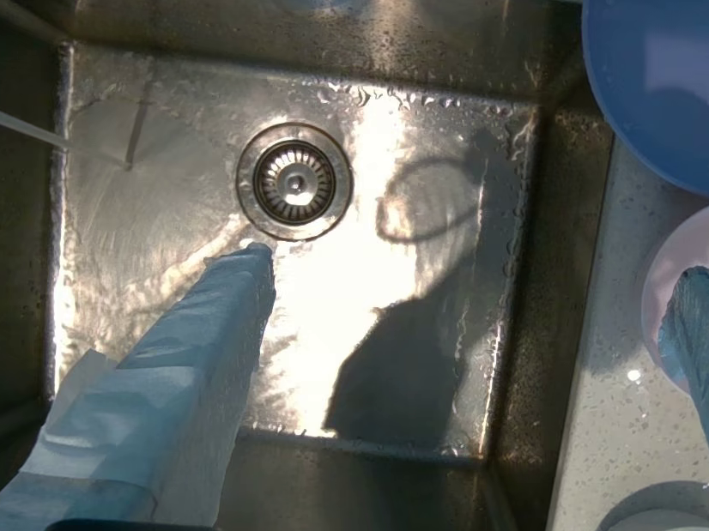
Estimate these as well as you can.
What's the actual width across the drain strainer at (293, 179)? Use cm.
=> 11.4 cm.
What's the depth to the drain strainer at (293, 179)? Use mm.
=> 565 mm.
